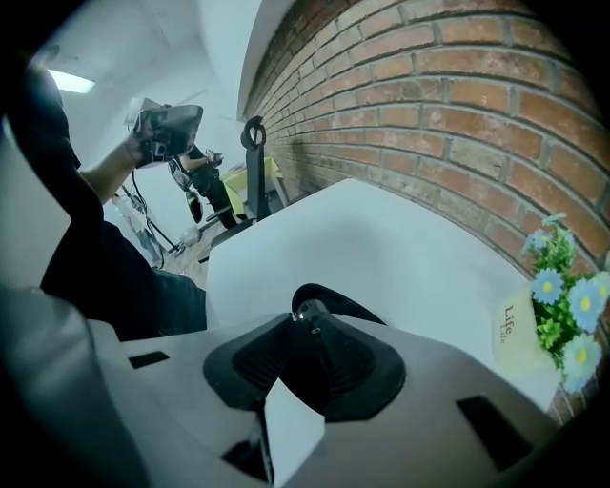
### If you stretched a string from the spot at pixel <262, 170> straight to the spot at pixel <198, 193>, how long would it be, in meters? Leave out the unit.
1.216

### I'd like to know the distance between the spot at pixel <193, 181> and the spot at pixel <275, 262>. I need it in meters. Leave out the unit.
1.602

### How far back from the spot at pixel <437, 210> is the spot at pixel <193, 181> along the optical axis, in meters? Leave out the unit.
0.949

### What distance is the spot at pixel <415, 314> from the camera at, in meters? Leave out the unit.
0.174

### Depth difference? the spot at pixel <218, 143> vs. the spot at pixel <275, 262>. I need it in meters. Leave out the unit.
1.487

